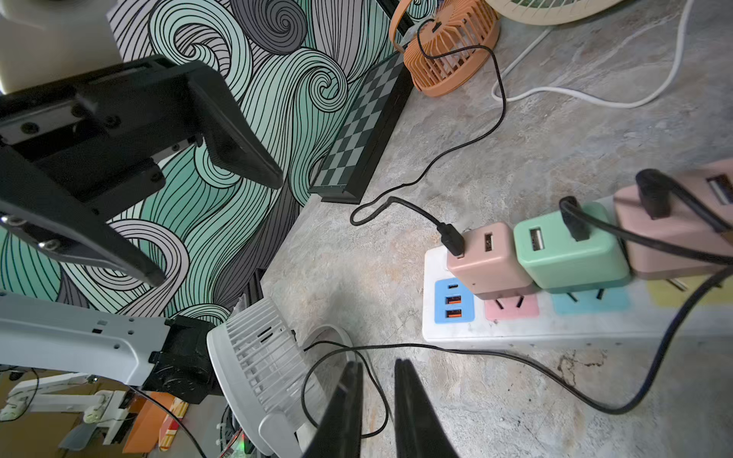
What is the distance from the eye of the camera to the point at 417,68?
15.61 inches

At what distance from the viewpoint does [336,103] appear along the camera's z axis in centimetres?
68.0

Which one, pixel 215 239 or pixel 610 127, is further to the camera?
pixel 215 239

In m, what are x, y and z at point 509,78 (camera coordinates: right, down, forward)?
(0.174, -0.175, 0.327)

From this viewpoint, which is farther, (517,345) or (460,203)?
(460,203)

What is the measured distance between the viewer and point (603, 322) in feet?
0.48

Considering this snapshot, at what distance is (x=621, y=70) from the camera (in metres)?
0.23

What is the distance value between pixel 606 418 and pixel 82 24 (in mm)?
322

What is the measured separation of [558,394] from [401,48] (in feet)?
1.55

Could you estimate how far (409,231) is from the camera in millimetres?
332

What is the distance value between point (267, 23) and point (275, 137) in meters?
0.22

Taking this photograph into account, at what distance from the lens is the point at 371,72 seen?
0.60 m

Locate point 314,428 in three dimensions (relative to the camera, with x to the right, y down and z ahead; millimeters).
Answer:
(-60, 194, 264)

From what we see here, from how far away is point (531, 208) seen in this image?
231 millimetres

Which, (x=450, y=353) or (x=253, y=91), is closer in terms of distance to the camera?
(x=450, y=353)

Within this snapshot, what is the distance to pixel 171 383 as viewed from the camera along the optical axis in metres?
0.33

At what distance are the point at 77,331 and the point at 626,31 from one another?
0.66 m

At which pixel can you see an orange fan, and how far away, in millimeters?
[451, 44], 367 millimeters
